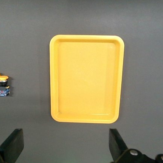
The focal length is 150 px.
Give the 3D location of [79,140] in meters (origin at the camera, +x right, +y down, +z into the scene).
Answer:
(-0.010, 0.255, 0.630)

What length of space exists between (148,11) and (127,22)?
0.079m

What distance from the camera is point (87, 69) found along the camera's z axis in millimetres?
566

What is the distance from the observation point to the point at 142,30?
21.23 inches

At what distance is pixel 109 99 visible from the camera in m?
0.591

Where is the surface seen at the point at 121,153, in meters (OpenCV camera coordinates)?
(0.031, 0.056, 0.114)

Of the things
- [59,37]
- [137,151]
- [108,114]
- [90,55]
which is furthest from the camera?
[108,114]

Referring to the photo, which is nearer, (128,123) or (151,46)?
(151,46)

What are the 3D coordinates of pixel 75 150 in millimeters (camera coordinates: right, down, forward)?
(-29, 303, 640)

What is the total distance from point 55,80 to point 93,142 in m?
0.315

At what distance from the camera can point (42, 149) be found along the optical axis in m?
0.641

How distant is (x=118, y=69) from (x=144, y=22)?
0.189 meters

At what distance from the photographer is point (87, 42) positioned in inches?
21.35

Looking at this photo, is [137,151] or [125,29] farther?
[125,29]

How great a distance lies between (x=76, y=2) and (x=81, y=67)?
23.3 centimetres

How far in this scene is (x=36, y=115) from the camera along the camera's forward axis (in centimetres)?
60.7

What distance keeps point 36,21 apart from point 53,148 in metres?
0.531

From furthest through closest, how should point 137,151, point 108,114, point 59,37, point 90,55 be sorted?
point 108,114
point 90,55
point 59,37
point 137,151

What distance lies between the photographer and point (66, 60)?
55.9cm

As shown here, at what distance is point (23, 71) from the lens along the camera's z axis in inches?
22.44

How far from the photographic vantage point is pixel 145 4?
20.51 inches

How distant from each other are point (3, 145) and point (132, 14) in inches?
22.13

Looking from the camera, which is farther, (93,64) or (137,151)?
(93,64)
